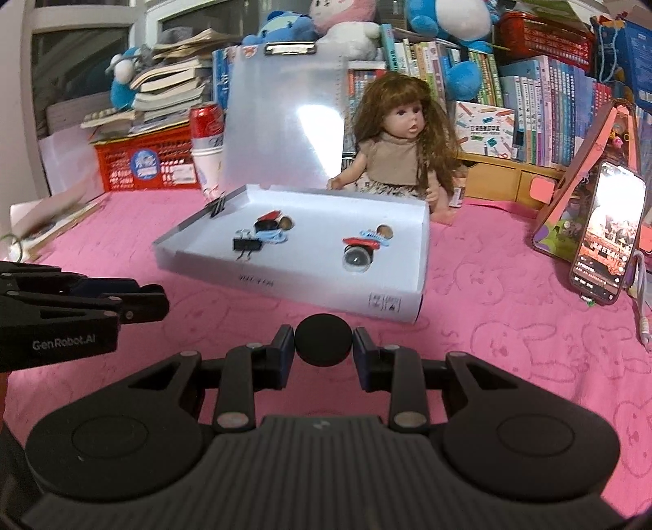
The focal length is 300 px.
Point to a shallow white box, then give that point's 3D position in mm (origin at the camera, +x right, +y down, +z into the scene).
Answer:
(285, 281), at (-34, 20, 273)

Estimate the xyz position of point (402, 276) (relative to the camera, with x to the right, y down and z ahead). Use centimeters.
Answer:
(8.4, 1.8, 31.5)

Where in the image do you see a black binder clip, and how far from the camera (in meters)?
(247, 245), 0.361 meters

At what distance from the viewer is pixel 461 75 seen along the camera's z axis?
0.425m

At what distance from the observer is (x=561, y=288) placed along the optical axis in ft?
0.934

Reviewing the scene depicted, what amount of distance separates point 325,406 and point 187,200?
49.7cm

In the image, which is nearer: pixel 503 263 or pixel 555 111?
pixel 503 263

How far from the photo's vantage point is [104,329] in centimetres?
10.8

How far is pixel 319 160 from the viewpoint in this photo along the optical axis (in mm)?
509

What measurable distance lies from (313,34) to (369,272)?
54.4 cm

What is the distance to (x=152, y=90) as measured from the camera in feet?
1.690

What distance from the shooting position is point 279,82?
49.6 cm

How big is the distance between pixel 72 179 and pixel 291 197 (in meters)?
0.612

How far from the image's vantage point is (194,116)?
1.547 ft

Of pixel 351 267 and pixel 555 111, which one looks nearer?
pixel 351 267

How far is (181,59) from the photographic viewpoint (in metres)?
0.492

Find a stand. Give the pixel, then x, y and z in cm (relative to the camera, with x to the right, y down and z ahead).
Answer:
(561, 216), at (32.9, -6.0, 32.1)

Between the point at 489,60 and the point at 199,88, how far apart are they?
58.1 cm

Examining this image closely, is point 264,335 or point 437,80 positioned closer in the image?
point 264,335

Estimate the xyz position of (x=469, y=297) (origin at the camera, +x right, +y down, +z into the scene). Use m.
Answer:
(0.150, 0.038, 0.286)
